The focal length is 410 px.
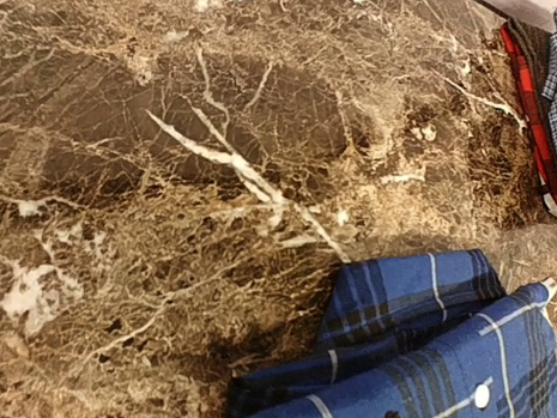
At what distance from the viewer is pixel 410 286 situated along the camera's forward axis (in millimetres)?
214

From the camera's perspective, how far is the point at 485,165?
12.31 inches

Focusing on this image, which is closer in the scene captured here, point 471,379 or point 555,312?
point 471,379

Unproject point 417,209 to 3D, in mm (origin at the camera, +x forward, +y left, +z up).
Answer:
(256, -90, 0)

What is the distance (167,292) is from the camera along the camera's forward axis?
168mm

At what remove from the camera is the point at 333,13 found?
253 millimetres

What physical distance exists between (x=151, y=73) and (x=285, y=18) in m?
0.095

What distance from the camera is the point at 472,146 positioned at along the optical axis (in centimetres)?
30.7

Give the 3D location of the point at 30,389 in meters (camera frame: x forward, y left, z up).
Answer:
(0.131, 0.098, -0.070)

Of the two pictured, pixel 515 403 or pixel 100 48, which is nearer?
pixel 100 48

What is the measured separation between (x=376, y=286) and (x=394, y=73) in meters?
0.155

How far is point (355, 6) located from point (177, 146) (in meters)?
0.175

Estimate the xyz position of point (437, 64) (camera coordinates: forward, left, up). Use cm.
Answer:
(30.5, -13.0, 11.9)

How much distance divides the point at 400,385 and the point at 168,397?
102 millimetres

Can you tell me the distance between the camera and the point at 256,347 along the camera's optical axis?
0.184 m

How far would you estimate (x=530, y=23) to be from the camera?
1.602ft

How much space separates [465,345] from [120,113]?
0.663ft

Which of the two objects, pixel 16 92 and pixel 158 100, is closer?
pixel 16 92

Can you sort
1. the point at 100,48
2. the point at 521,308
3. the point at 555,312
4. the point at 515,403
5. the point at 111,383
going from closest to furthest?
the point at 111,383 < the point at 100,48 < the point at 515,403 < the point at 521,308 < the point at 555,312

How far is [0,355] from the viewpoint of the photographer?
5.02 inches

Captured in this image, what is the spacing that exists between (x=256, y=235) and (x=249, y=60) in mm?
94

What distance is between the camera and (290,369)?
6.82 inches

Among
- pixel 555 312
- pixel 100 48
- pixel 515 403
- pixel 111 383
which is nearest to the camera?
pixel 111 383
